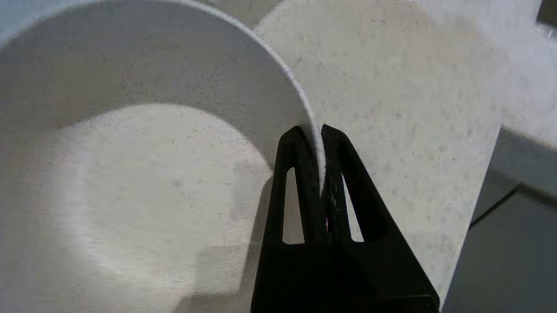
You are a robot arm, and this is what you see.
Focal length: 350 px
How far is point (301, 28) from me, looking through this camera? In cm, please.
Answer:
about 24.3cm
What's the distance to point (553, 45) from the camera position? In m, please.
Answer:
about 0.231m
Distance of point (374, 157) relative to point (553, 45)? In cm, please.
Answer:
about 16.5cm
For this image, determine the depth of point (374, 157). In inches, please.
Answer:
about 7.3in
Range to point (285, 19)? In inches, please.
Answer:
about 9.8in
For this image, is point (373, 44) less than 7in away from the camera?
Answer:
no
